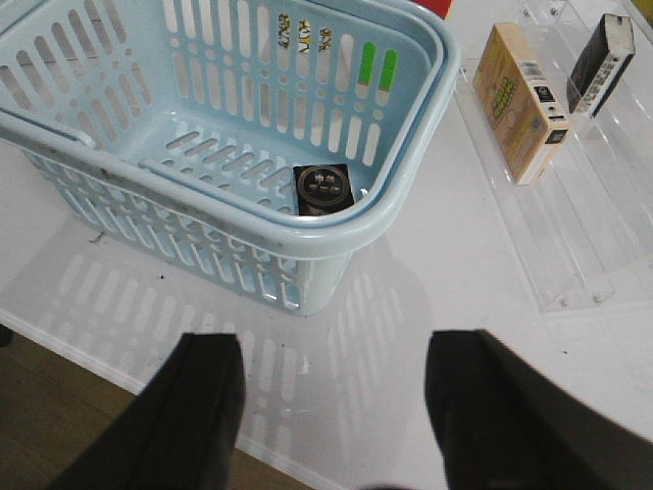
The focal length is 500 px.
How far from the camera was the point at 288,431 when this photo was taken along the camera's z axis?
38.8 cm

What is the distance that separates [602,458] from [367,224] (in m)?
0.21

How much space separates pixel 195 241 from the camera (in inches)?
14.57

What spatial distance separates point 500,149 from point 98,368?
44.4 centimetres

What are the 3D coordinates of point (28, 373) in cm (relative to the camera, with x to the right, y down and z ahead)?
(-64.4, 30.5, 110.5)

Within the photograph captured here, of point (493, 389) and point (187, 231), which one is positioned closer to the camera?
point (493, 389)

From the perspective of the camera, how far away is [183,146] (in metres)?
0.52

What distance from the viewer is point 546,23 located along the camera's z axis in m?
0.54

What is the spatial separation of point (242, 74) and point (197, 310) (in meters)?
0.22

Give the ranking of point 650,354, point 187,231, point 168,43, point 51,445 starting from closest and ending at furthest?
1. point 187,231
2. point 650,354
3. point 168,43
4. point 51,445

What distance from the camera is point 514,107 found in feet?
1.68

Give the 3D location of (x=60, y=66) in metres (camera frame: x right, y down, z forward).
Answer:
(-0.210, -0.133, 0.406)

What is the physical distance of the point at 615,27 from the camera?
0.44 metres

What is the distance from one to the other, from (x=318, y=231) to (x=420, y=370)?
20.9cm

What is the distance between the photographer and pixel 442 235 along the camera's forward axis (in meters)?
0.49

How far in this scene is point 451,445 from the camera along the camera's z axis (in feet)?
0.32

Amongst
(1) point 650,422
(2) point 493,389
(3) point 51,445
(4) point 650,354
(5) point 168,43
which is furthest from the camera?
(3) point 51,445

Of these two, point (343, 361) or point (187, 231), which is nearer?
point (187, 231)

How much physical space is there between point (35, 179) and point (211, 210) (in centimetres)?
32.4

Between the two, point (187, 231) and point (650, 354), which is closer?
point (187, 231)

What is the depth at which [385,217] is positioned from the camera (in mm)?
278

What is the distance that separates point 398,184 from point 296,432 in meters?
0.22

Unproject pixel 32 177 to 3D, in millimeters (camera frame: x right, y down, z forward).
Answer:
(-287, -55, 500)
